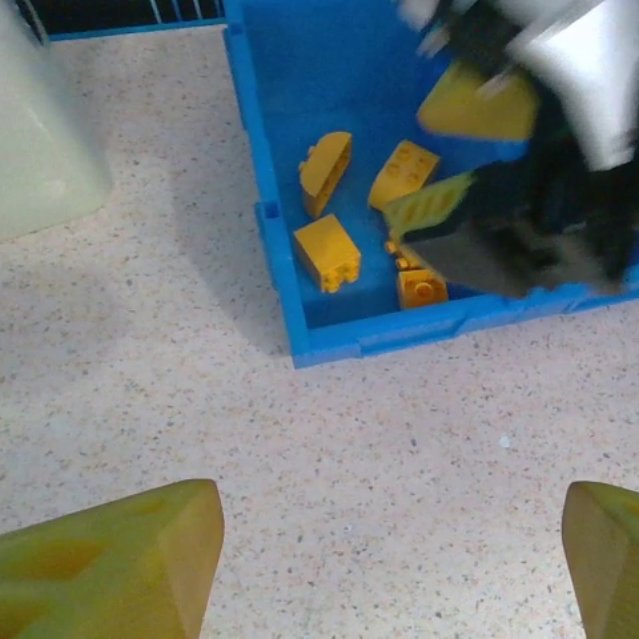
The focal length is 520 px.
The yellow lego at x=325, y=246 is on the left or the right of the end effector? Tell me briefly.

Left, judging by the image.

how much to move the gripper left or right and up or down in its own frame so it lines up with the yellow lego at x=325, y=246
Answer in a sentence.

You'd move 0.05m left and 0.05m down.

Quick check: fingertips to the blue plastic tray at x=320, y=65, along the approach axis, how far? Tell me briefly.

About 0.37m, forward only.

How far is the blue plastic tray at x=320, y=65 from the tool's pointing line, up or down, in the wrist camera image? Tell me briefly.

Just 0.07m up.

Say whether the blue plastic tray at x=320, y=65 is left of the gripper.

Yep

